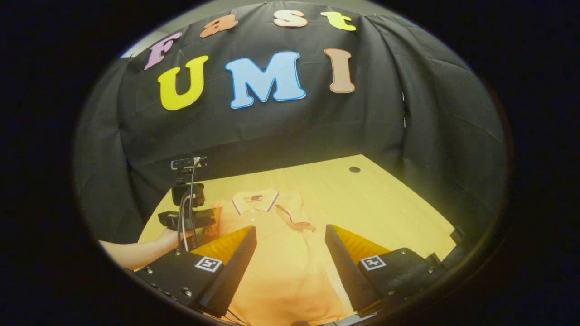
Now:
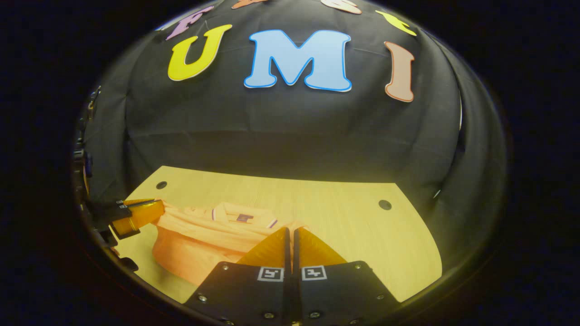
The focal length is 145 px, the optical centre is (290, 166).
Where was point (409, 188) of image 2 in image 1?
[376, 156]
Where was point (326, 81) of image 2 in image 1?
[287, 94]
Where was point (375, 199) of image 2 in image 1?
[346, 167]
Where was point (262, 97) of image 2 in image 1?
[246, 114]
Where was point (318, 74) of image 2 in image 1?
[281, 90]
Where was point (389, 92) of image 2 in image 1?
[333, 89]
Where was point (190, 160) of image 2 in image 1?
[198, 173]
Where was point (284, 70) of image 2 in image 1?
[258, 91]
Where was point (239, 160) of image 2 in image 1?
[239, 163]
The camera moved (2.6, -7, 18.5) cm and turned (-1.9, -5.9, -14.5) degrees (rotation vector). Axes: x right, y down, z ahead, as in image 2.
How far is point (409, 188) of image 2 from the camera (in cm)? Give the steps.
In image 1: (376, 156)
Lens distortion: too large to triangulate
Depth by eye ≈ 49.6 cm
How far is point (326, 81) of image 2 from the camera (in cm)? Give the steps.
In image 1: (287, 94)
Lens distortion: too large to triangulate
Depth by eye ≈ 36.8 cm
